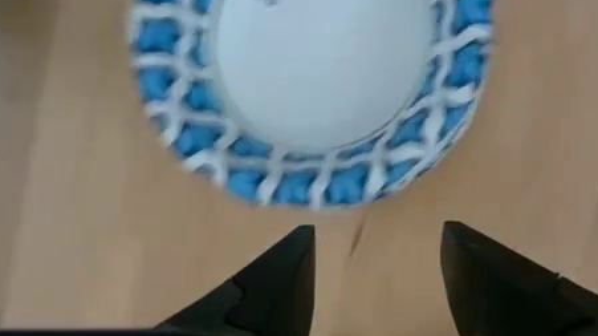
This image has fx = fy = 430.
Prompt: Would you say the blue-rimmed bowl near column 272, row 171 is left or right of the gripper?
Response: Easy: left.

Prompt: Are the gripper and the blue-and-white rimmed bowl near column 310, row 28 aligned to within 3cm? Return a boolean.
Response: False

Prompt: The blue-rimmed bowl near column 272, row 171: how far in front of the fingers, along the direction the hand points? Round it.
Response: Estimated 5in.

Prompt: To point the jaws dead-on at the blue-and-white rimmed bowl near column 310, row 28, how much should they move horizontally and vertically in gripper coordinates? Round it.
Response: It's 1in to the left and 2in up in the gripper's frame.

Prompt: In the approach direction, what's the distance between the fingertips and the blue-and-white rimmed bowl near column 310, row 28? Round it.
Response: About 7in along the axis.

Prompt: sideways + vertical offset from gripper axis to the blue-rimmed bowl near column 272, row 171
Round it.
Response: To center the blue-rimmed bowl near column 272, row 171 on the tool axis, the gripper moves 2in to the left and 1in down.

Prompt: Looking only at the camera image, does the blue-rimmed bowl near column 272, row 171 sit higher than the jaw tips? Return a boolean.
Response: True.

